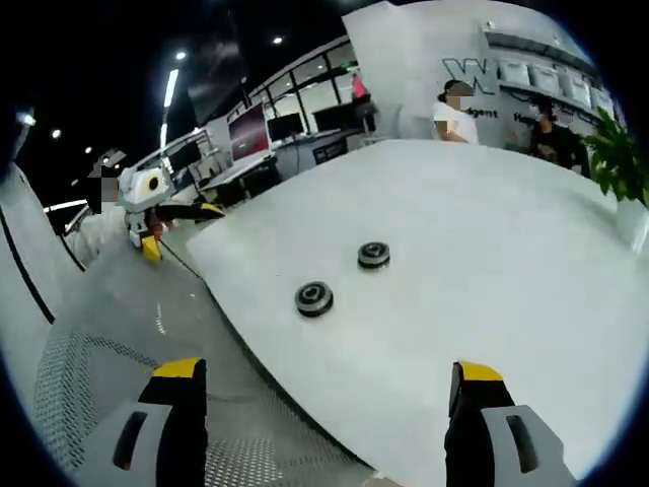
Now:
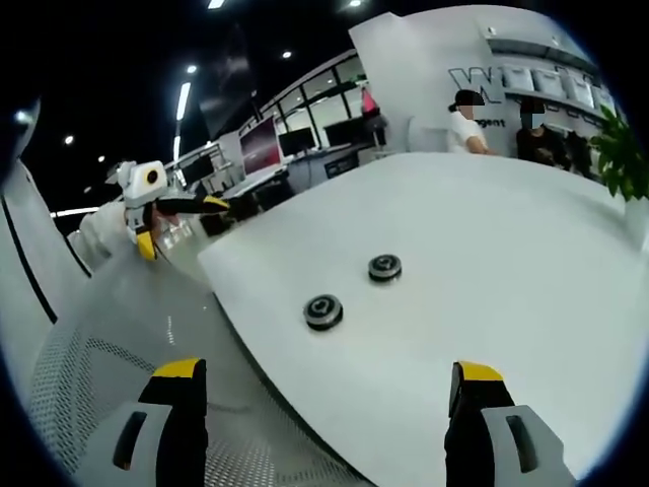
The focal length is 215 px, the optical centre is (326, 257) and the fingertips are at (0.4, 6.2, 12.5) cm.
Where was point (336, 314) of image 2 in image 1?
[327, 301]
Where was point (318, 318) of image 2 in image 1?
[309, 304]
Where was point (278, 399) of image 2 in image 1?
[272, 386]
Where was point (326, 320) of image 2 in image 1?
[316, 306]
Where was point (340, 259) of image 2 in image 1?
[329, 246]
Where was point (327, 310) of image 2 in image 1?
[317, 297]
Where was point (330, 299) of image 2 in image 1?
[320, 286]
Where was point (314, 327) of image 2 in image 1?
[305, 313]
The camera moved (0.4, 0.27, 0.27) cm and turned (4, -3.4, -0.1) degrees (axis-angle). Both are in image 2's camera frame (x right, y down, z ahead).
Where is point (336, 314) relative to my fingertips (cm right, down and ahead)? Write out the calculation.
Same point in image 1: (327, 301)
Lens distortion: small
Corrected for the turn = (327, 301) rotated by (-4, 3.4, 0.1) degrees = (340, 317)
Shift in x = 340 - 336 = 4 px, too small to triangulate
Depth: about 21.7 cm
Right of the camera = (x - centre x) * depth / focal length = (336 - 326) * 21.7 / 215 = 1.0 cm
Down from the camera = (y - centre y) * depth / focal length = (314 - 257) * 21.7 / 215 = 5.8 cm
From the fingertips = (right, down, depth) - fingertips = (1.0, 5.8, 21.7) - (0.4, 6.2, 12.5) = (0.6, -0.4, 9.2) cm
Would the fingertips close on that exact spot? no
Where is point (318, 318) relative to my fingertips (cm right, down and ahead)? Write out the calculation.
Same point in image 1: (309, 304)
Lens distortion: small
Corrected for the turn = (309, 304) rotated by (-4, 3.4, 0.1) degrees = (322, 320)
Shift in x = 322 - 318 = 4 px, too small to triangulate
Depth: about 21.8 cm
Right of the camera = (x - centre x) * depth / focal length = (318 - 326) * 21.8 / 215 = -0.8 cm
Down from the camera = (y - centre y) * depth / focal length = (318 - 257) * 21.8 / 215 = 6.2 cm
From the fingertips = (right, down, depth) - fingertips = (-0.8, 6.2, 21.8) - (0.4, 6.2, 12.5) = (-1.2, 0.0, 9.3) cm
Would the fingertips close on that exact spot? no
